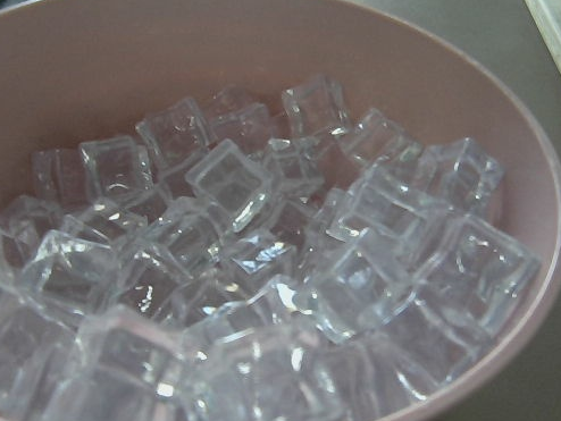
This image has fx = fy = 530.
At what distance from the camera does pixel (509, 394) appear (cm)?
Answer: Approx. 20.8 cm.
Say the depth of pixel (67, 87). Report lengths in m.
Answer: Approx. 0.217 m.
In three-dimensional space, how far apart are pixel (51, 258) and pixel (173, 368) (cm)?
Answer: Approx. 6.8 cm.
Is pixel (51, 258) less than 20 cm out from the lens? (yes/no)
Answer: Yes.
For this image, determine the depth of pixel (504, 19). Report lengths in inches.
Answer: Approx. 17.8 in.
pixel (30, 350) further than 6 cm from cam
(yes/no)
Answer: Yes.
